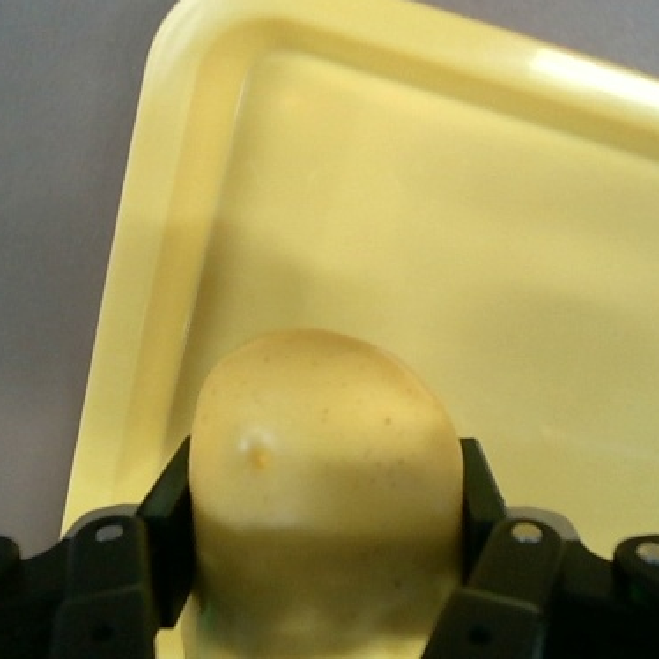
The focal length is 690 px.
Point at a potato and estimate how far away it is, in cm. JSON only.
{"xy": [321, 471], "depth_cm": 12.4}
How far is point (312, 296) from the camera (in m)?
0.241
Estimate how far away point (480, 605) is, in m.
0.090
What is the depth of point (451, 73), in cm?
21.0
